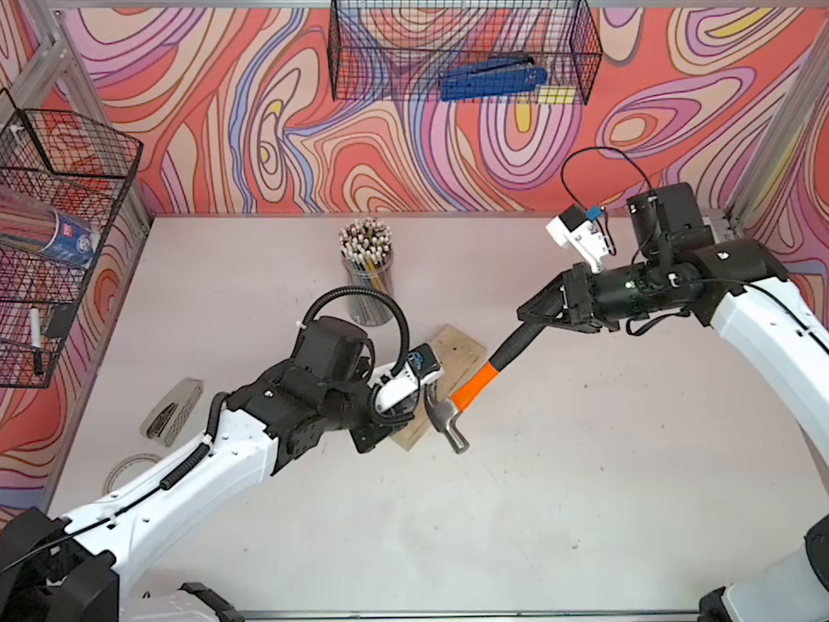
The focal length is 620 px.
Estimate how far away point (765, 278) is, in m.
0.549
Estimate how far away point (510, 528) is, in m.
0.858
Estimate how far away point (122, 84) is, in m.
1.032
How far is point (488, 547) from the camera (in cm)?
84.3
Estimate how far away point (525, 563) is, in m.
0.824
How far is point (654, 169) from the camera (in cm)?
119.5
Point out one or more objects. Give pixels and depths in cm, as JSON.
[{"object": "blue tool in basket", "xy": [487, 75], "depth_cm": 83.7}, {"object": "grey stapler", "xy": [165, 417], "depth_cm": 92.6}]
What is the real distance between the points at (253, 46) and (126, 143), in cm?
26.9
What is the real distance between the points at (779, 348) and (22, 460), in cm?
96.1
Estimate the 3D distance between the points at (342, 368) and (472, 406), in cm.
19.3
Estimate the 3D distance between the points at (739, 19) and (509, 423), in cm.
72.8
